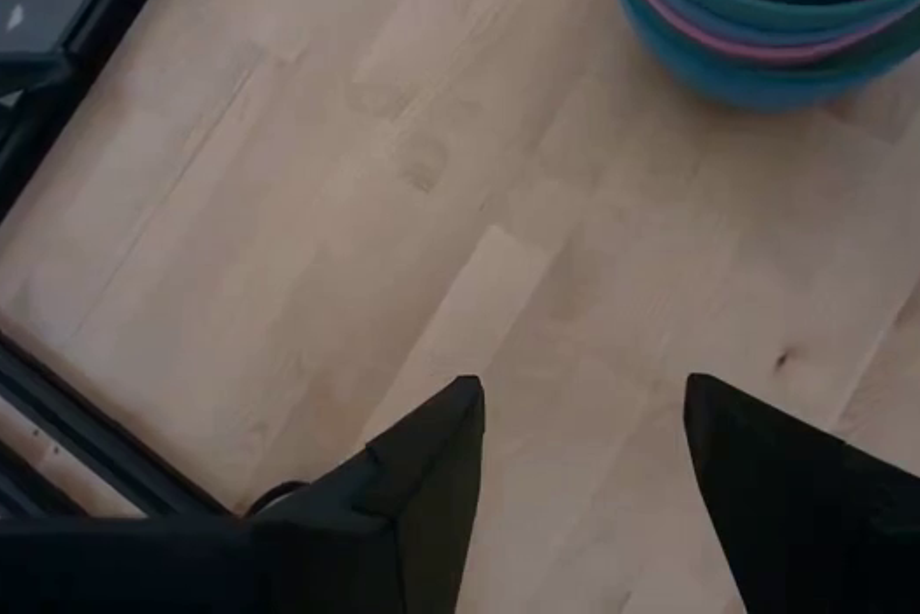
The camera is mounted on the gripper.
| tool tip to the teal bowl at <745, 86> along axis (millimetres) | 173 |
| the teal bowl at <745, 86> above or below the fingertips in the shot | above |
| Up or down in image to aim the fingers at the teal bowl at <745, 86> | up |
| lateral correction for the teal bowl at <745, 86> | right |
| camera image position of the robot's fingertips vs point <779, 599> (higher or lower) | higher |
